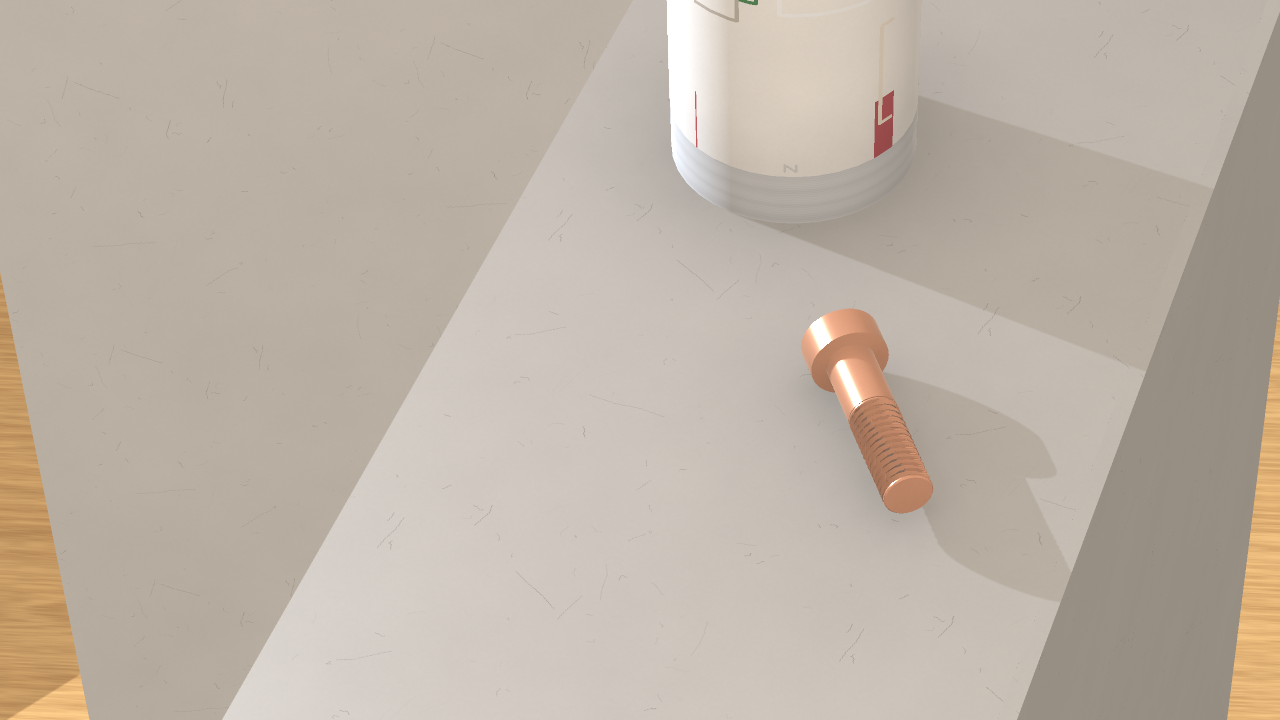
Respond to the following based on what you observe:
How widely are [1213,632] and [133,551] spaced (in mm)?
353

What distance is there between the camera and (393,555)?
0.823 m

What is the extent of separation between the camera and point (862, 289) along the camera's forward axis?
88.1cm

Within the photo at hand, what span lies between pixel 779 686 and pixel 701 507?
0.056 m

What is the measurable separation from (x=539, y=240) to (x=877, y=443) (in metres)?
0.116

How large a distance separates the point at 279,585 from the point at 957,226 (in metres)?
0.410

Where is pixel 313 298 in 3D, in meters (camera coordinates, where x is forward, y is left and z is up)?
(1.153, 0.102, 0.019)

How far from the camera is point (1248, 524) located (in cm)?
116.4

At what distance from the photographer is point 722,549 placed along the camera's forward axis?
0.821 metres

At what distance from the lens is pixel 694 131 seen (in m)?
0.895

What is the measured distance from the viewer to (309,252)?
44.87 inches

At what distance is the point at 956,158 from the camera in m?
0.915

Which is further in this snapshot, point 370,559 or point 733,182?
point 733,182

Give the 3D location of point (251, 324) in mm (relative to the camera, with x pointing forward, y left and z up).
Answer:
(1157, 121, 11)

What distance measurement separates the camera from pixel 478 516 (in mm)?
830

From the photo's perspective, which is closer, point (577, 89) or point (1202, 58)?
point (1202, 58)

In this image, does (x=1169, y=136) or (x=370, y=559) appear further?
(x=1169, y=136)

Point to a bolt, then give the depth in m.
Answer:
(868, 403), 0.833 m
